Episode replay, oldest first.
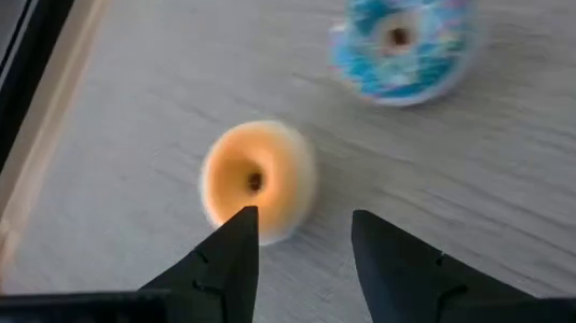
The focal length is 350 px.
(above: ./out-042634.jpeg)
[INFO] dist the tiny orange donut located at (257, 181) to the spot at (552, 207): 95 millimetres
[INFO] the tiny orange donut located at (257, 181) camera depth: 133 millimetres
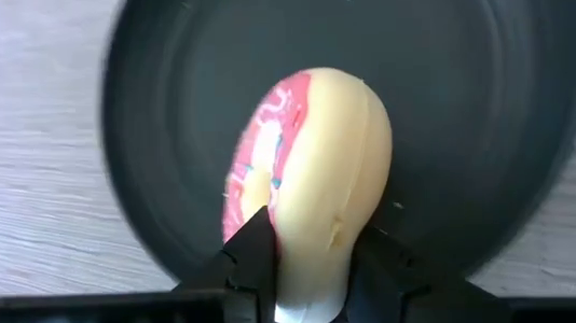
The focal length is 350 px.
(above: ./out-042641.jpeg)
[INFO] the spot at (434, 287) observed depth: 62 millimetres
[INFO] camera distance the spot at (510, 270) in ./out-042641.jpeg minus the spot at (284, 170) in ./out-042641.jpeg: 40 millimetres
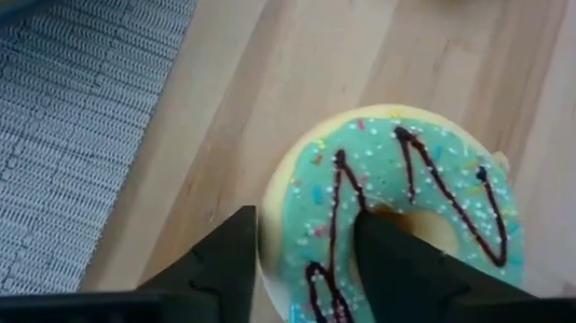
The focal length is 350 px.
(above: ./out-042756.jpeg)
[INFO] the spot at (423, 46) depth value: 136 millimetres
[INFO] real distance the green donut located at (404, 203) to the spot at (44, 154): 104 millimetres
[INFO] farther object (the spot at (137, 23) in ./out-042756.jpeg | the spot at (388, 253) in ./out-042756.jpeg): the spot at (137, 23) in ./out-042756.jpeg
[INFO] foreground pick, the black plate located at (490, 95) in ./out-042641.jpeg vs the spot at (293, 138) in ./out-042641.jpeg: the spot at (293, 138) in ./out-042641.jpeg
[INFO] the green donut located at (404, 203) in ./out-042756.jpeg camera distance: 96 millimetres
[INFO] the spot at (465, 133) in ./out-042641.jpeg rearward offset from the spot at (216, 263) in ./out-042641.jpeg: 58 millimetres
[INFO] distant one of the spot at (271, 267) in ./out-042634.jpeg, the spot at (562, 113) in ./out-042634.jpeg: the spot at (271, 267) in ./out-042634.jpeg
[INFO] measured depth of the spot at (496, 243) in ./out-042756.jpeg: 99 millimetres
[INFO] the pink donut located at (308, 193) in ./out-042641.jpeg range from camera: 81 millimetres
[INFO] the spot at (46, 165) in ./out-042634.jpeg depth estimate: 221 millimetres
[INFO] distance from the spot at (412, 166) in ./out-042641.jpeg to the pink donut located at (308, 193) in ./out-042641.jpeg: 69 millimetres
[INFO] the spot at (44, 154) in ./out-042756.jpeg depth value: 100 millimetres
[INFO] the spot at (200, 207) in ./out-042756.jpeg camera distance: 111 millimetres
